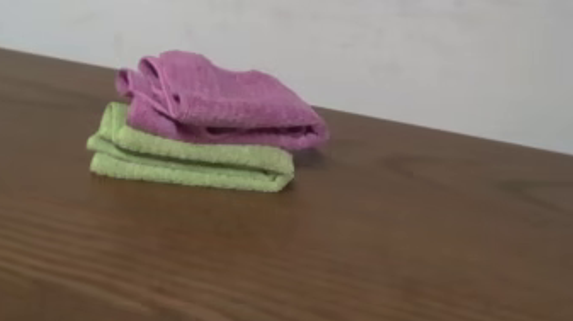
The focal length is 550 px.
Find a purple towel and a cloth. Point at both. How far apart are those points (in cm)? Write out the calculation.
Purple towel: pixel (203, 104), depth ≈ 42.1 cm
Cloth: pixel (145, 157), depth ≈ 43.8 cm
Gap across the image ≈ 6.2 cm
Depth gap = 43.8 − 42.1 = 1.7 cm
Distance = √(gap across the image² + depth gap²) = √(6.2² + 1.7²) = 6.4 cm
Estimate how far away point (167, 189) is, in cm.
44.3
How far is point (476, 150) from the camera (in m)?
0.580
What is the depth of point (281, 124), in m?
0.448
